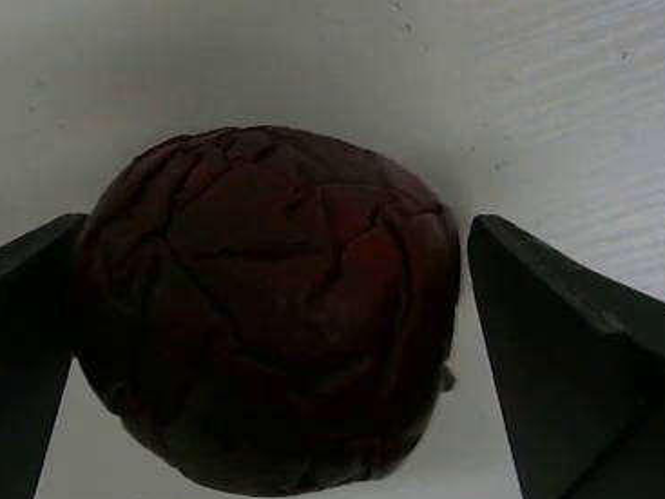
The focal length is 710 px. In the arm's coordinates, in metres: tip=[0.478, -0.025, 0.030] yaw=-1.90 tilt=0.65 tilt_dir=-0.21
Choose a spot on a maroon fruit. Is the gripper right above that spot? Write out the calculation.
Maroon fruit: pixel (265, 293)
Going straight down, the gripper lands at: (279, 232)
Error right in the image ≈ 0.003 m
Error up in the image ≈ 0.005 m (as if seen from straight overhead; perspective puts the point's pixel below the landing spot)
Image right, in the arm's axes = (cos(yaw), sin(yaw)) = (cos(-1.90), sin(-1.90)) = (-0.323, -0.946)
Image up, in the arm's axes = (-sin(yaw), cos(yaw)) = (0.946, -0.323)
Move = error right × image right + error up × image up = 0.003 × (-0.323, -0.946) + 0.005 × (0.946, -0.323) = (0.004, -0.004) m
Goal = tip + move = (0.478, -0.025) + (0.004, -0.004) = (0.482, -0.029) m
Length of the move = √(0.004² + (-0.004)²) = 0.006 m
Lined up (within 0.02 m)? 0.006 < 0.02, so yes
